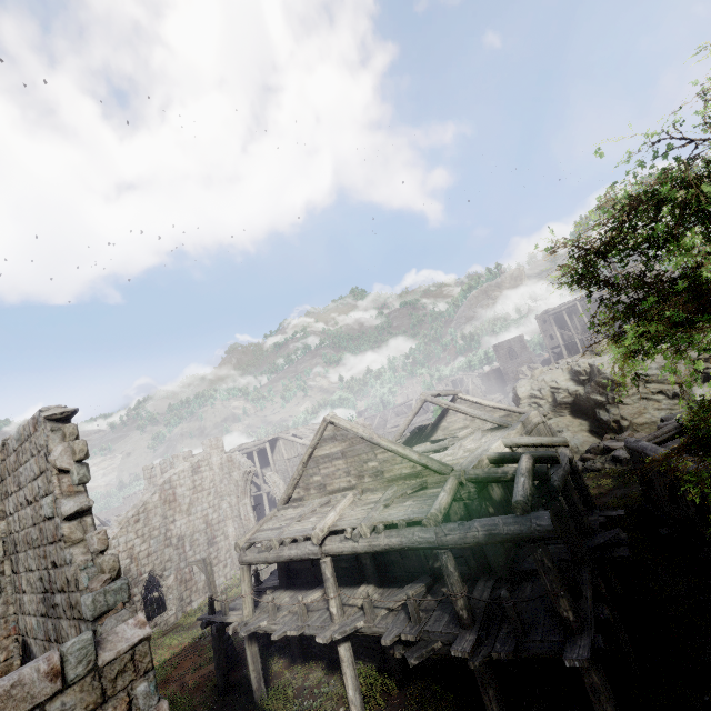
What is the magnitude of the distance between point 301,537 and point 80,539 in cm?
746

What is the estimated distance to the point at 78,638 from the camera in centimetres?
463

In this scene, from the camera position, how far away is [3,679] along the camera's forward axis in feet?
13.5

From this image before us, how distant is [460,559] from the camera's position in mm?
12281

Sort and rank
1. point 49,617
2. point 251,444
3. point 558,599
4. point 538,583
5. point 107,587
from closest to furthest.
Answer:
1. point 107,587
2. point 49,617
3. point 558,599
4. point 538,583
5. point 251,444

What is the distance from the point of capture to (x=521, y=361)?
6856 centimetres

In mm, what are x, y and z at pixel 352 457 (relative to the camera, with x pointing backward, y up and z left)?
(-13852, -3961, 108)

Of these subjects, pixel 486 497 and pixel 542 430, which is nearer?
pixel 486 497

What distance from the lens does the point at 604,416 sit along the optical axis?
25.8 m

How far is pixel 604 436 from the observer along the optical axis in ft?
82.6

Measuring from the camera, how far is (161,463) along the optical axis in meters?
35.4

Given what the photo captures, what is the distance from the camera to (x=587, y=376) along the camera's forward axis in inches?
1124

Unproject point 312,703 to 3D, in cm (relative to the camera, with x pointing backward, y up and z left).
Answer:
(-1209, -1184, 145)

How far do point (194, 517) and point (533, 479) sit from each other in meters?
26.8

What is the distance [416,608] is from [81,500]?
8531 mm

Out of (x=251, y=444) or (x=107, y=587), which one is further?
(x=251, y=444)

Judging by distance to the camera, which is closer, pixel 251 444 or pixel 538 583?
pixel 538 583

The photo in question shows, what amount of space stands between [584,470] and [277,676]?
20889 mm

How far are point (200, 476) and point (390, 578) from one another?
72.7ft

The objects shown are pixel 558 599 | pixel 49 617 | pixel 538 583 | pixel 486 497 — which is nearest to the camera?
pixel 49 617

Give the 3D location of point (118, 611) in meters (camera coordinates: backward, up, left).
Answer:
(-5.46, -3.93, 3.64)

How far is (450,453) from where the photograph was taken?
53.2 feet

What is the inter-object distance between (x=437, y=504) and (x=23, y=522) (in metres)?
9.59
